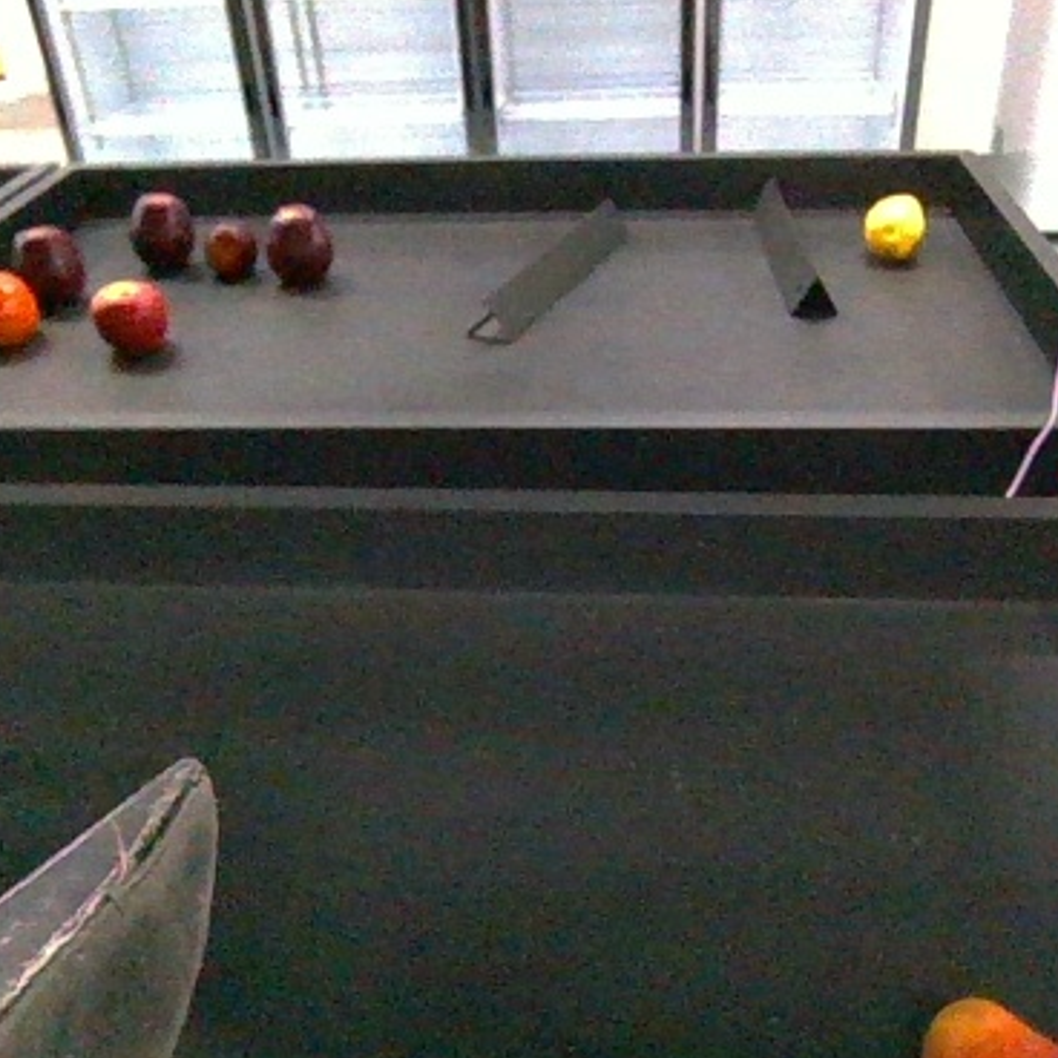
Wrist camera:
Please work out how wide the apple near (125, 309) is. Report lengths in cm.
7.3cm.
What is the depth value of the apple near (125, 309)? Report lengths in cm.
115.3cm.
